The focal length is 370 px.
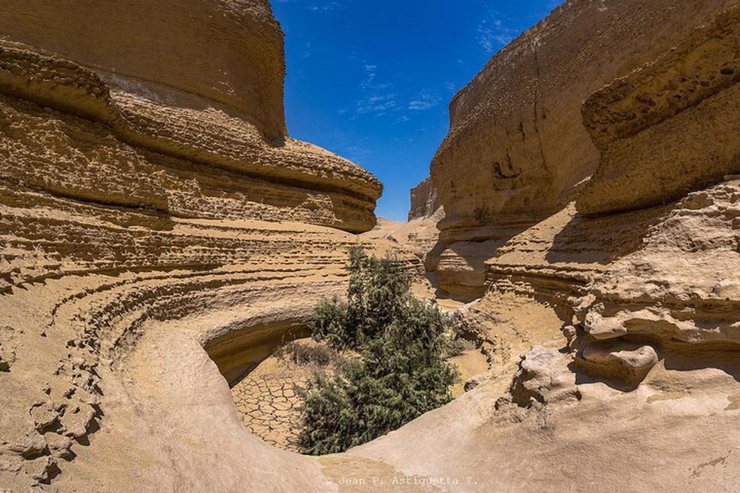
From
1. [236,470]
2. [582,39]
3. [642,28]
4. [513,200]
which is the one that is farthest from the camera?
[513,200]

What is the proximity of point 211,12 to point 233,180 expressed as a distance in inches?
223

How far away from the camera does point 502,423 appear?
11.2 ft

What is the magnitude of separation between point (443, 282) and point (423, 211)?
2573 cm

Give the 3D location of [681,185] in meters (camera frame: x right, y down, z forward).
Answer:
(4.04, -0.80, 4.80)

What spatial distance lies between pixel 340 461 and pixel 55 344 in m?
2.68

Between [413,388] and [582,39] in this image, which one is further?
[582,39]

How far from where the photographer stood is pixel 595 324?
334cm

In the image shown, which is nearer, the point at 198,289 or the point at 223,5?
the point at 198,289

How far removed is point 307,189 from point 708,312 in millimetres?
11284

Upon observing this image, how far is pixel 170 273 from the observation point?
704 cm

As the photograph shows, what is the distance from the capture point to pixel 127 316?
5.04 meters

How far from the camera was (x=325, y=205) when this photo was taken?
42.7 ft

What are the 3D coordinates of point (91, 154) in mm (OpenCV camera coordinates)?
(-5022, -1652, 6676)

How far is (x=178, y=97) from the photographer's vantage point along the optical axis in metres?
11.1

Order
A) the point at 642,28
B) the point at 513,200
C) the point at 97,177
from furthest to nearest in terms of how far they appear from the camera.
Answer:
the point at 513,200
the point at 642,28
the point at 97,177

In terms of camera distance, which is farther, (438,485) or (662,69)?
(662,69)

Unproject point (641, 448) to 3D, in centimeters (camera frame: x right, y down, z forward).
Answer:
(176, 131, 240)

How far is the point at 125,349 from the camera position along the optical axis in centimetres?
430

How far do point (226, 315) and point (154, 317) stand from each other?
153cm

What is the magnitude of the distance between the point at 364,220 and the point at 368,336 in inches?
275

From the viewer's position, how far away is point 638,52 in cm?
884

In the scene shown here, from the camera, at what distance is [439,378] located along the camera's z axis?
558cm
